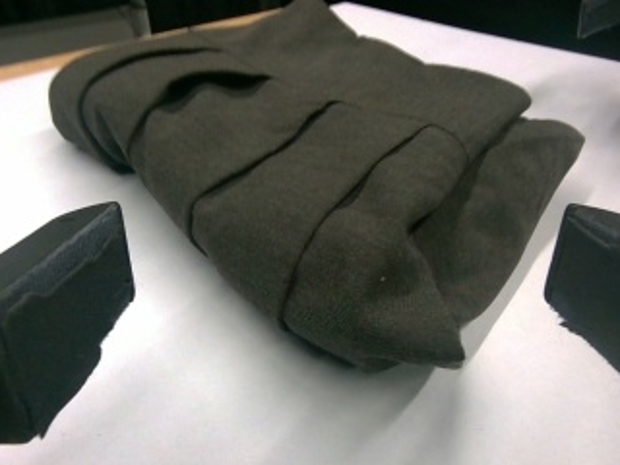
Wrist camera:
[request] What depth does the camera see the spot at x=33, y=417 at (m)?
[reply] About 0.059 m.
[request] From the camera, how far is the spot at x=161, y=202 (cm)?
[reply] Around 17.4 cm.
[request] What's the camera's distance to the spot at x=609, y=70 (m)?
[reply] 0.418 m, roughly.
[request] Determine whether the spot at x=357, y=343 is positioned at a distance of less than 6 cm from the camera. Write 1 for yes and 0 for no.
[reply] 0
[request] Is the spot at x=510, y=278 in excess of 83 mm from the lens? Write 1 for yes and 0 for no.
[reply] 1
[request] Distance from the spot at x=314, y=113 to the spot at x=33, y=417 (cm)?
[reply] Around 16.8 cm, point to point.
